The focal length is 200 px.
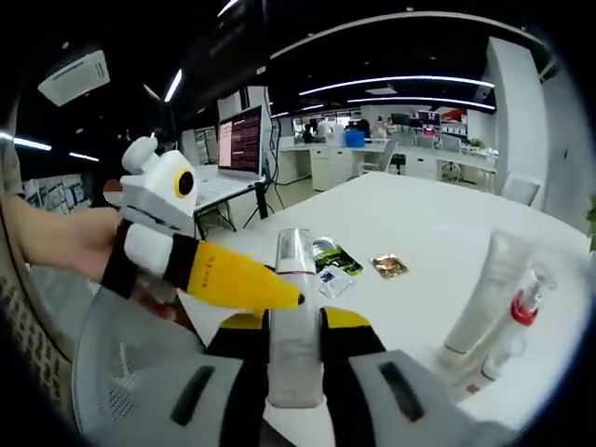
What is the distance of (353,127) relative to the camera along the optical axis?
4.811 m

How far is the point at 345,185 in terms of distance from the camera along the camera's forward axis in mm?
917

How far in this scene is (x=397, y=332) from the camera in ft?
0.732

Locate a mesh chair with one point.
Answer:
(130, 372)

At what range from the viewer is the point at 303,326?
0.305ft

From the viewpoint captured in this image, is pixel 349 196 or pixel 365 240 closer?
pixel 365 240

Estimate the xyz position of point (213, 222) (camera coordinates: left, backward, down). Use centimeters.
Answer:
(107.9, -239.2, -0.1)

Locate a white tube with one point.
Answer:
(485,293)

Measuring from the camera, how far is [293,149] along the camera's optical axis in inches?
129.00

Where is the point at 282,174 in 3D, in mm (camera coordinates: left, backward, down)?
(278, -3802, -945)

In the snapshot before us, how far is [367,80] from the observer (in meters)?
3.591

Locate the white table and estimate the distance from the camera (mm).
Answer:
(419, 223), 495 mm

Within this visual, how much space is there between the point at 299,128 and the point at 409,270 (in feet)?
17.107

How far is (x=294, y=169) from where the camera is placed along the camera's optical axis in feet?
12.657

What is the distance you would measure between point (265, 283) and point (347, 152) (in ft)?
8.928

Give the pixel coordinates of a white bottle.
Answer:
(295, 279)

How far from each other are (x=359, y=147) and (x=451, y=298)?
2.778 meters

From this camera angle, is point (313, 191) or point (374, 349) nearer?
point (374, 349)

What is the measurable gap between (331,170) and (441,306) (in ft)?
9.097

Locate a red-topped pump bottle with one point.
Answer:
(515, 317)

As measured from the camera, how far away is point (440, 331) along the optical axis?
19.8 cm

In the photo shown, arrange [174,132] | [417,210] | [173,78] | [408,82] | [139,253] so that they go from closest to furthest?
[139,253], [417,210], [174,132], [173,78], [408,82]
